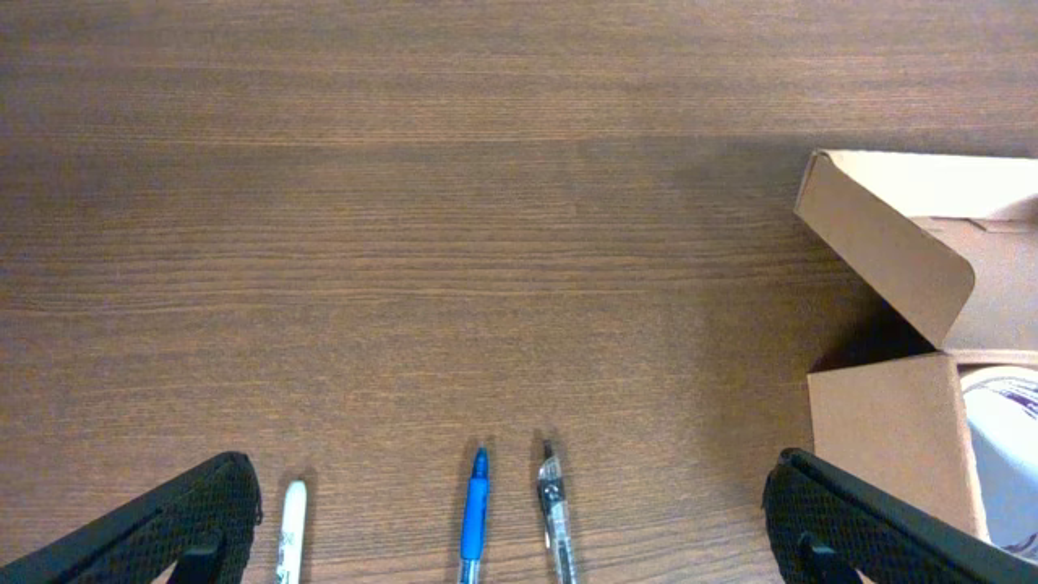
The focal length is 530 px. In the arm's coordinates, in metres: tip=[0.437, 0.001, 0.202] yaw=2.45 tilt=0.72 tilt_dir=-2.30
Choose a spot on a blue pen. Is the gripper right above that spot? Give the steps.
Blue pen: pixel (474, 526)
Spot straight below the gripper: (506, 449)
Gap right in the picture ~ -0.017 m
Gap up in the picture ~ -0.039 m
Picture right, in the arm's axes = (cos(yaw), sin(yaw)) = (cos(2.45), sin(2.45)) = (-0.770, 0.638)
Picture up, in the arm's axes = (-sin(yaw), cos(yaw)) = (-0.638, -0.770)
Move = gap right * picture right + gap up * picture up = -0.017 * (-0.770, 0.638) + (-0.039) * (-0.638, -0.770) = (0.038, 0.019) m
New position = tip + move = (0.437, 0.001) + (0.038, 0.019) = (0.475, 0.020) m
Length of the move = sqrt(0.038**2 + 0.019**2) = 0.042 m
Lined up (within 0.02 m)? 0.042 >= 0.02, so no
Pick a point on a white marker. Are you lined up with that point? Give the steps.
White marker: pixel (294, 519)
Spot straight below the gripper: (506, 449)
Gap right in the picture ~ -0.112 m
Gap up in the picture ~ -0.037 m
Picture right, in the arm's axes = (cos(yaw), sin(yaw)) = (cos(2.45), sin(2.45)) = (-0.770, 0.638)
Picture up, in the arm's axes = (-sin(yaw), cos(yaw)) = (-0.638, -0.770)
Move = gap right * picture right + gap up * picture up = -0.112 * (-0.770, 0.638) + (-0.037) * (-0.638, -0.770) = (0.110, -0.043) m
New position = tip + move = (0.437, 0.001) + (0.110, -0.043) = (0.547, -0.042) m
Length of the move = sqrt(0.110**2 + (-0.043)**2) = 0.118 m
Lined up (within 0.02 m)? 0.118 >= 0.02, so no
